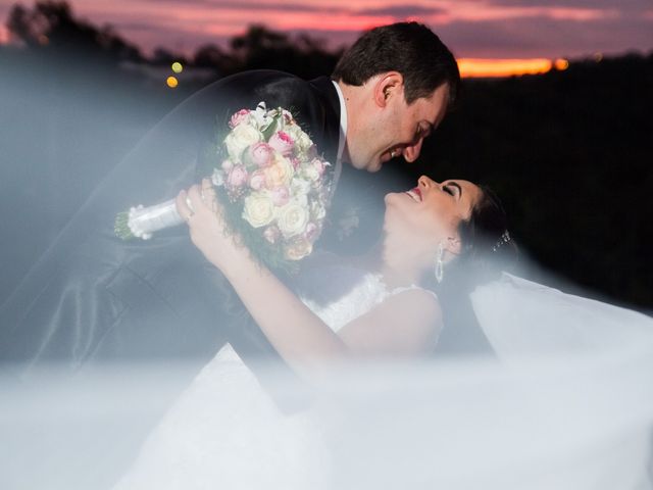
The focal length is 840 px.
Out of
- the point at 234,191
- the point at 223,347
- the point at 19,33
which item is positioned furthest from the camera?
the point at 19,33

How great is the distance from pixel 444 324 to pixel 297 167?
133 cm

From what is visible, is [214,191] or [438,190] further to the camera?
[438,190]

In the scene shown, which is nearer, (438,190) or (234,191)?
(234,191)

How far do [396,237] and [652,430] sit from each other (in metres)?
1.12

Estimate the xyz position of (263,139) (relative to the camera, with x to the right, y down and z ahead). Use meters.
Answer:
(-0.16, -0.28, 2.21)

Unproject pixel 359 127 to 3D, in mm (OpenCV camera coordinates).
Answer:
(111, -396, 2830)

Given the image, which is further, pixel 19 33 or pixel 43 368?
pixel 19 33

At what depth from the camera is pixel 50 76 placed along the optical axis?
8.34 meters

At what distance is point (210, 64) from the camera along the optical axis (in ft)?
34.5

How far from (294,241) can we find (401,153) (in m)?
0.94

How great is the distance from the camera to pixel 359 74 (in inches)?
112

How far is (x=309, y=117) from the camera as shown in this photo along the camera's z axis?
251cm

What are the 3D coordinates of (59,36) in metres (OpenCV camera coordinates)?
(-2.69, -2.10, 8.49)

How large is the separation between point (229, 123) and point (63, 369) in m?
0.88

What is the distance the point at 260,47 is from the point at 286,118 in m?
10.1

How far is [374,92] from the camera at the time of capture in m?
2.84

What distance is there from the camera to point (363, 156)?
2881 mm

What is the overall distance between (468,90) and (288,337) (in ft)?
35.4

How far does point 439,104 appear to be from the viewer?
9.46 ft

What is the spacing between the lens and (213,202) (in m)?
2.22

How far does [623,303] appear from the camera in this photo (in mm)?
8617

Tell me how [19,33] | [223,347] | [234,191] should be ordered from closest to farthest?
[234,191] < [223,347] < [19,33]
